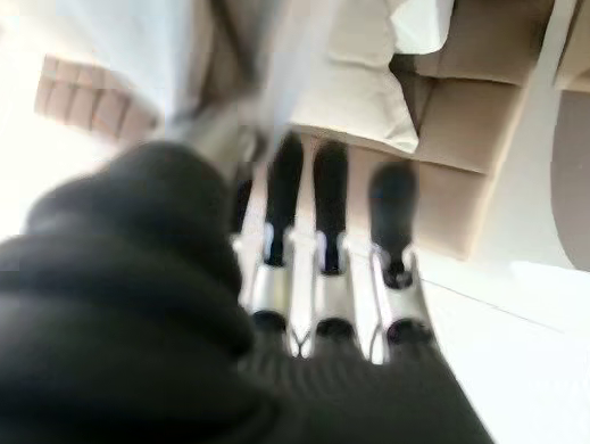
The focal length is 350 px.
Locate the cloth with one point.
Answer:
[219,46]

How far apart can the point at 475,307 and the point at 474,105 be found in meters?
0.49

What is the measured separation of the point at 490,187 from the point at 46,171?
201.6 cm

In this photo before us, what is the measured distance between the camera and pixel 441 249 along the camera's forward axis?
861mm

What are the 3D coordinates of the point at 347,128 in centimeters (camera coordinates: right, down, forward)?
(12.6, -23.0, 84.2)

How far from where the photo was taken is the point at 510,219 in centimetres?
85.3

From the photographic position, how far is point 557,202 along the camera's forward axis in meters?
0.80

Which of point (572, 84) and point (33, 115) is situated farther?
point (33, 115)

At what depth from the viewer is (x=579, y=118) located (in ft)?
2.57

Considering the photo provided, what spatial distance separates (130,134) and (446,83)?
1126 millimetres

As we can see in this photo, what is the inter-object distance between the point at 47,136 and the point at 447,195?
1711mm

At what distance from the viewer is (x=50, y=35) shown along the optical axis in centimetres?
106.5

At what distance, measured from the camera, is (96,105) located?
4.734ft

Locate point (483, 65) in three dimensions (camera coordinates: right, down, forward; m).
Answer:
(0.414, -0.347, 0.778)

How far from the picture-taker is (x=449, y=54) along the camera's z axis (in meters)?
0.80

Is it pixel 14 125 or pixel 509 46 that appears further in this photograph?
pixel 14 125

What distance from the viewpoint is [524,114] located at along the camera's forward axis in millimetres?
828
